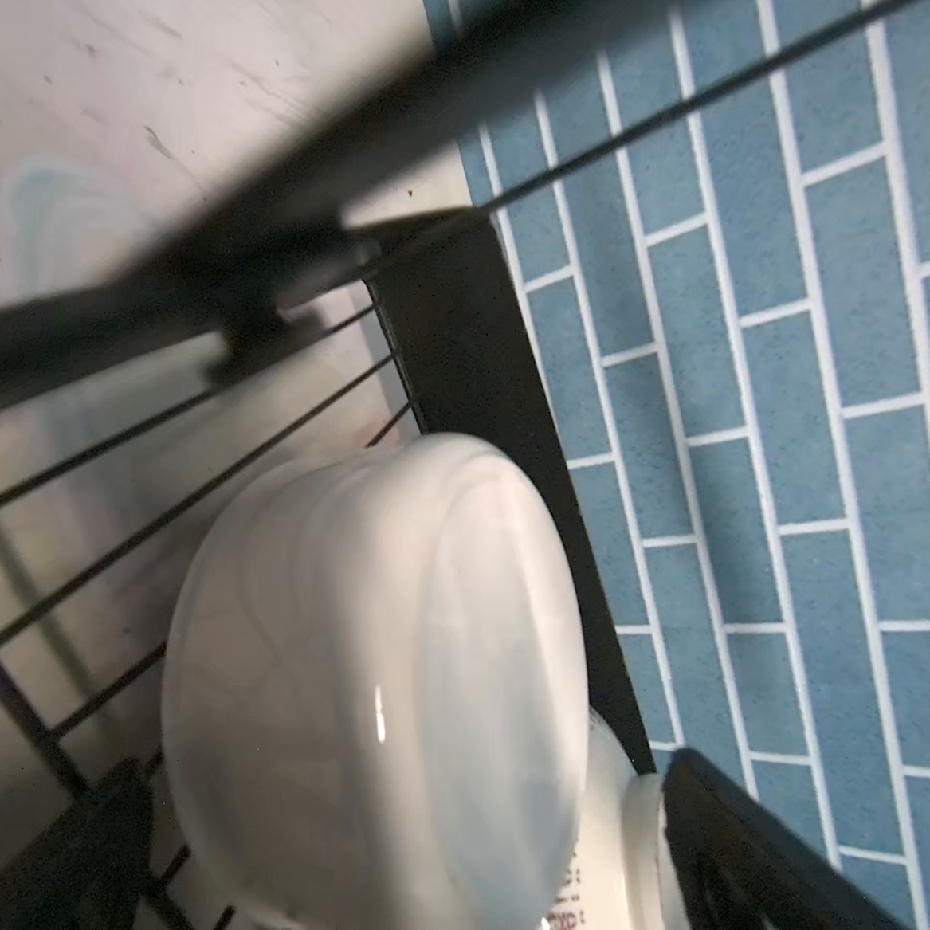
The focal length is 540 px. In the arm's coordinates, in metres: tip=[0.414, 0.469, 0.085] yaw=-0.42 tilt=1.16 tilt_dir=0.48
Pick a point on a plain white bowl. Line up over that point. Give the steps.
Plain white bowl: pixel (366, 661)
Where the gripper would land: (393, 782)
Offset right in the image: about -0.014 m
Offset up in the image: about 0.019 m
Image right, in the arm's axes = (cos(yaw), sin(yaw)) = (cos(-0.42), sin(-0.42)) = (0.913, -0.408)
Image up, in the arm's axes = (-sin(yaw), cos(yaw)) = (0.408, 0.913)
Move = offset right * image right + offset up * image up = -0.014 * (0.913, -0.408) + 0.019 * (0.408, 0.913) = (-0.005, 0.023) m
Target = tip + move = (0.414, 0.469) + (-0.005, 0.023) = (0.409, 0.492) m
Distance to move = sqrt((-0.005)^2 + 0.023^2) = 0.024 m
Lined up before moving (within 0.02 m)? 0.024 >= 0.02, so no
